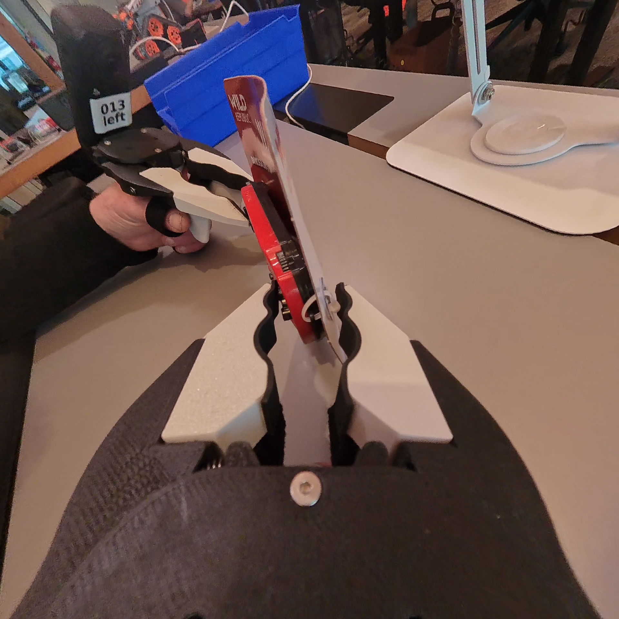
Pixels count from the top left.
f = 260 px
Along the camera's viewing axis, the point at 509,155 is 24.3 centimetres out.
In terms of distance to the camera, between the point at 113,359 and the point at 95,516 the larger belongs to the point at 113,359.
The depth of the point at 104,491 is 5.2 centimetres.
